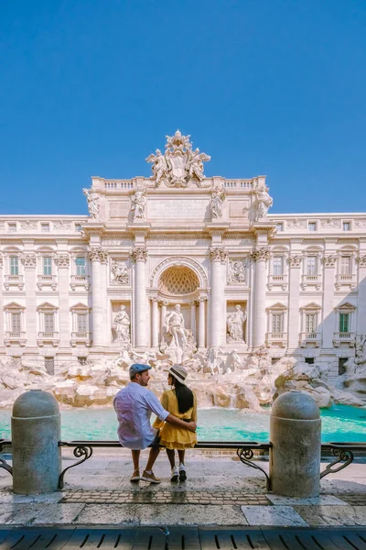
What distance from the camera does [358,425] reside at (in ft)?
34.1

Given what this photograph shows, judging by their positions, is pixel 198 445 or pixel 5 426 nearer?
pixel 198 445

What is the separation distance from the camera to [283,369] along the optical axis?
1574cm

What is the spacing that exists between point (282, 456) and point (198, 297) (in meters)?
15.7

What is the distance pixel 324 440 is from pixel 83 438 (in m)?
7.91

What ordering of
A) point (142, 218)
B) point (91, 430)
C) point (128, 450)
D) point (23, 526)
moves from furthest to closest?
point (142, 218), point (91, 430), point (128, 450), point (23, 526)

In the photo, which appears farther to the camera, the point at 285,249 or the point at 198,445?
the point at 285,249

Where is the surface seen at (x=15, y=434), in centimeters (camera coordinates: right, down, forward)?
(-189, 179, 297)

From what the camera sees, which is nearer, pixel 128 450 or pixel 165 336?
pixel 128 450

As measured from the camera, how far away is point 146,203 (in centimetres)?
1852

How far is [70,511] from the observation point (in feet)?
8.26

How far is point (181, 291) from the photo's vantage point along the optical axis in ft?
65.5

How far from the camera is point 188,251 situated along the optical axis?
60.5ft

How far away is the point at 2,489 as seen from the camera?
3.01 m

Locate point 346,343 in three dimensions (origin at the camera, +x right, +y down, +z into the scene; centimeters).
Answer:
(1131, 472, 1828)

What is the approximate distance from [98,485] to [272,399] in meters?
12.2

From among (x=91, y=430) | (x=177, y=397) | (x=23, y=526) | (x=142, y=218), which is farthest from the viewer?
(x=142, y=218)

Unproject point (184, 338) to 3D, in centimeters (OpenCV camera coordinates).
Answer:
(9, 422, 1753)

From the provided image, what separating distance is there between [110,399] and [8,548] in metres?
11.2

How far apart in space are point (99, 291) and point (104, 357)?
14.4 ft

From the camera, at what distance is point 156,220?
18.5 metres

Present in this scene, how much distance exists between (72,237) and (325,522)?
19.2 metres

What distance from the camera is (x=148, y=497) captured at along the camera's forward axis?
2783 millimetres
